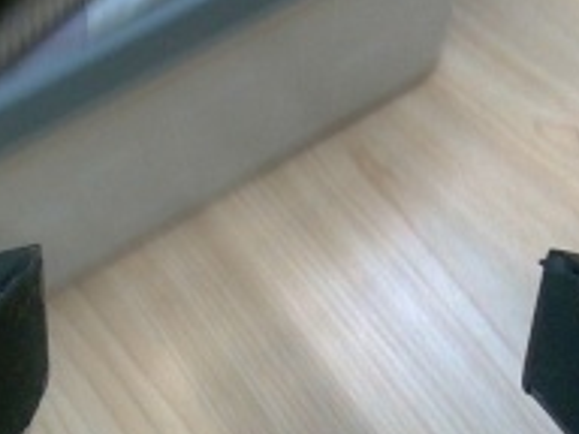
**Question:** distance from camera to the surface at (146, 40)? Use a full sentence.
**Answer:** The z-distance from the camera to the surface at (146, 40) is 15.1 cm.

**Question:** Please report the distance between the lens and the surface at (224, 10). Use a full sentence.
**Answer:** The distance between the lens and the surface at (224, 10) is 15.9 cm.

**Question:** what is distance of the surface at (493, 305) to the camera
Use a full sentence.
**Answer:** The camera is separated from the surface at (493, 305) by 20.2 cm.

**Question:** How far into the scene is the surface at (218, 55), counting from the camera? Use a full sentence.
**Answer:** In this image, the depth of the surface at (218, 55) is roughly 17.2 cm.

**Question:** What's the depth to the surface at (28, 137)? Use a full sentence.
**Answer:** From where the picture was taken, the surface at (28, 137) is about 15.0 cm away.

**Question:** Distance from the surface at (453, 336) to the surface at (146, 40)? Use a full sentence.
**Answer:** The direct distance between the surface at (146, 40) and the surface at (453, 336) works out to 12.1 cm.

